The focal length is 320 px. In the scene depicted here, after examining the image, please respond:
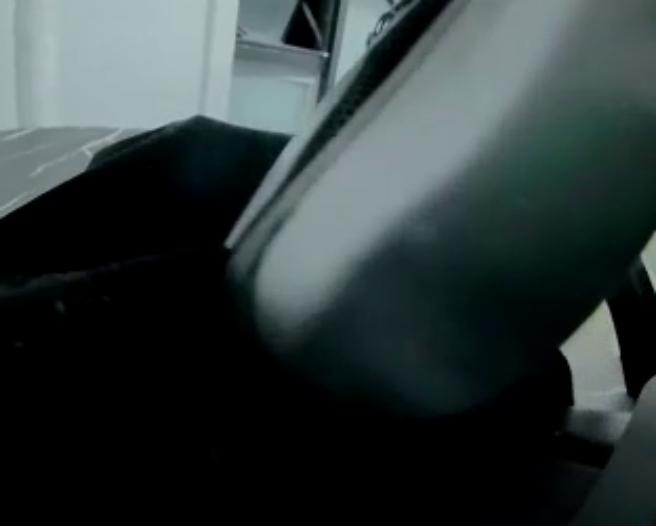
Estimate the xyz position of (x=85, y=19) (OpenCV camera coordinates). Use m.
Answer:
(-0.533, -0.581, 0.460)

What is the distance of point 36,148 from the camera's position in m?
0.252

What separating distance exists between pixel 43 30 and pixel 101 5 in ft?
0.808

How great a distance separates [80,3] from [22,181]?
0.651m

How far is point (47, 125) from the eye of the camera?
0.428 meters

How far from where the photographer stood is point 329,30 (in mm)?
1499

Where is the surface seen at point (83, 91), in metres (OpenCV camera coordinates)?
(-0.586, -0.428, 0.552)

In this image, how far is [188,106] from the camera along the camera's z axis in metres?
0.863

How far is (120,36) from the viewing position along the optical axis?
1.843 ft

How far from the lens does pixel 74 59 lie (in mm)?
491

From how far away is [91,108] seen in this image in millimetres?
596

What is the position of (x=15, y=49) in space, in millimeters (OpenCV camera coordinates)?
(-547, -393, 307)

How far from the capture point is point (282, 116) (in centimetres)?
161.9

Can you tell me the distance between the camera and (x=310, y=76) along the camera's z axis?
161.8 centimetres

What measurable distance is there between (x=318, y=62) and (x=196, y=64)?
3.326ft
